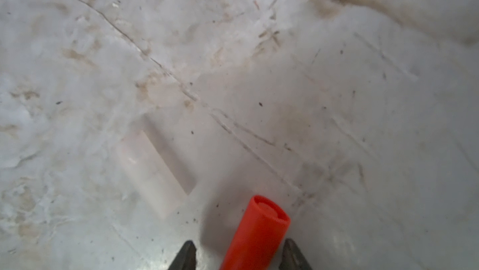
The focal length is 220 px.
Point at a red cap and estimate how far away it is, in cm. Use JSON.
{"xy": [265, 222], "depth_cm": 8.6}
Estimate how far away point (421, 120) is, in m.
0.091
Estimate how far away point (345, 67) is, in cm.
9.4
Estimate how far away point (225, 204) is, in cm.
10.2
